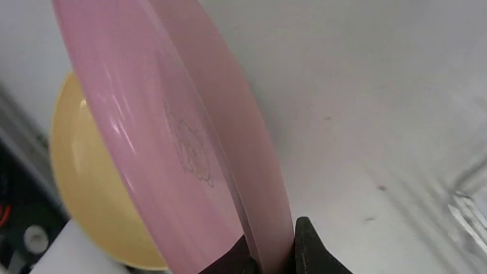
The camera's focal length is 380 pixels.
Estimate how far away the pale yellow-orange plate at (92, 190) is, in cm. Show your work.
Physical span ≈ 15.3 cm
Edge pixels: (55, 110), (130, 265)
Span in pixels = √((130 - 55)² + (265 - 110)²) = 172 px
Distance from the camera = focal length × physical span / span in pixels = 380 × 15.3 / 172 = 33.8 cm
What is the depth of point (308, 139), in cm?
30.9
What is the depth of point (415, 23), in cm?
27.7
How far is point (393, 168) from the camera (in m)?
0.29
